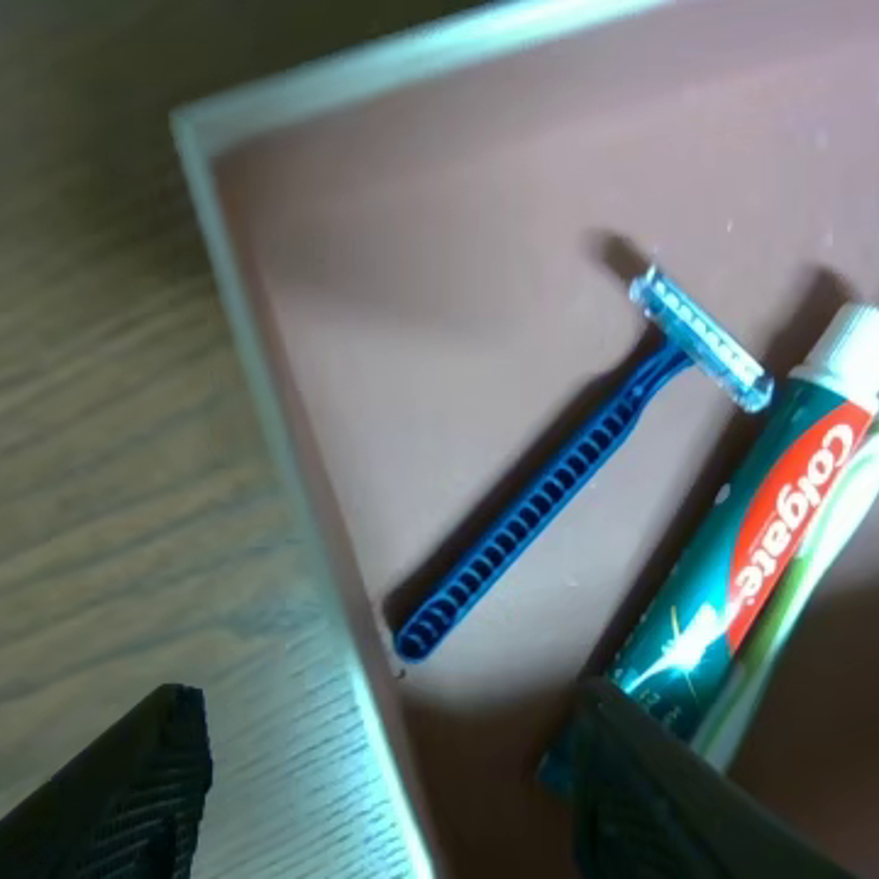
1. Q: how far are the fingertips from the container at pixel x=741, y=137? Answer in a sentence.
Right now, the container at pixel x=741, y=137 is 18.3 cm from the gripper tips.
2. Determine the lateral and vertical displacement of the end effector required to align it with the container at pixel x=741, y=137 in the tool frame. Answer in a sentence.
Aligning the claw with the container at pixel x=741, y=137 in gripper coordinates takes 9.6 cm to the right and 5.3 cm up.
